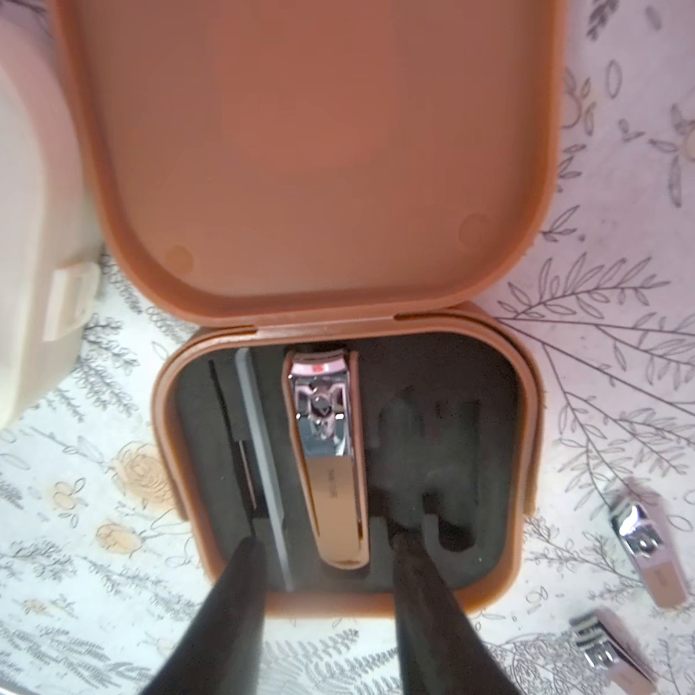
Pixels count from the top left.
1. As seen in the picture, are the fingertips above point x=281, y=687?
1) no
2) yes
2
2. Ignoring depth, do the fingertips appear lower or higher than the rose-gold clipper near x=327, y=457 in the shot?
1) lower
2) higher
1
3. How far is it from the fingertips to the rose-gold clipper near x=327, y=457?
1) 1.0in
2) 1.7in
1
